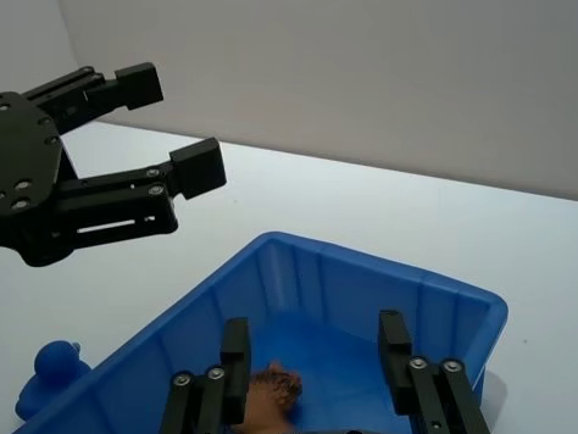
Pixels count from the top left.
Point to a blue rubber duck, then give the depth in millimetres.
(56, 361), 321 millimeters
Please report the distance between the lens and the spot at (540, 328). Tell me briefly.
Depth: 340 millimeters.
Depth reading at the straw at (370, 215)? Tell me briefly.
I can't answer that: there isn't a straw in the photo.
